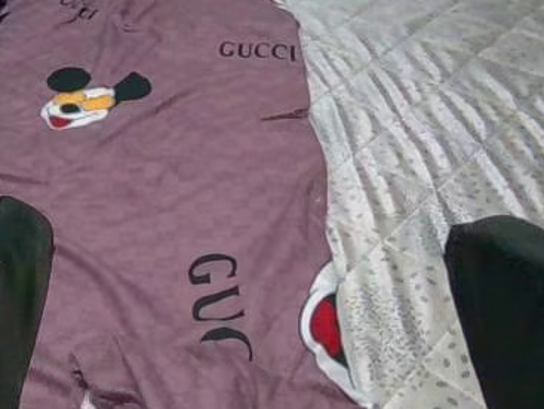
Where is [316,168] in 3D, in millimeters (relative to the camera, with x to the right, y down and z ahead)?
(44, -37, 632)

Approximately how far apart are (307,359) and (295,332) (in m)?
0.026

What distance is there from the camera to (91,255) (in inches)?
20.45

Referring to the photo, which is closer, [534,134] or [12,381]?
[12,381]

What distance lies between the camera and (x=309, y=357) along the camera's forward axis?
45.1 centimetres

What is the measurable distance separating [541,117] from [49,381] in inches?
23.94

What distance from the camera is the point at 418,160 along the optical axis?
67.0 cm

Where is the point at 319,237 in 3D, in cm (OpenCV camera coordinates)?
(4.1, 3.1, 55.5)

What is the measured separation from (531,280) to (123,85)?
0.712 metres

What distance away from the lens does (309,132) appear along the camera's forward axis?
681 mm

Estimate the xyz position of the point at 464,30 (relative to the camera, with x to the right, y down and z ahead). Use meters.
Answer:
(0.270, -0.246, 0.893)

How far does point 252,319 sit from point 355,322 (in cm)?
9.3

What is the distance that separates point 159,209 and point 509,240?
506 millimetres

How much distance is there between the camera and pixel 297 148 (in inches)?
25.79

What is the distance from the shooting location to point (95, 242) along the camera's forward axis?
537 millimetres

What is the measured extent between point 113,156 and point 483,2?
0.639 meters

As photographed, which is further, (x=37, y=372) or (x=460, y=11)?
(x=460, y=11)

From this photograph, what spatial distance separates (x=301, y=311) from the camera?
48.3 centimetres

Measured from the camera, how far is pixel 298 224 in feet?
1.800

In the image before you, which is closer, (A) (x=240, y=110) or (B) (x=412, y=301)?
(B) (x=412, y=301)

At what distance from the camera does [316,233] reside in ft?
1.826

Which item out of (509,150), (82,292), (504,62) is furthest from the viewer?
(504,62)

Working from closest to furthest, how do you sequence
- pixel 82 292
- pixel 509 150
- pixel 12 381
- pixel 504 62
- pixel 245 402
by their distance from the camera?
pixel 12 381 < pixel 245 402 < pixel 82 292 < pixel 509 150 < pixel 504 62
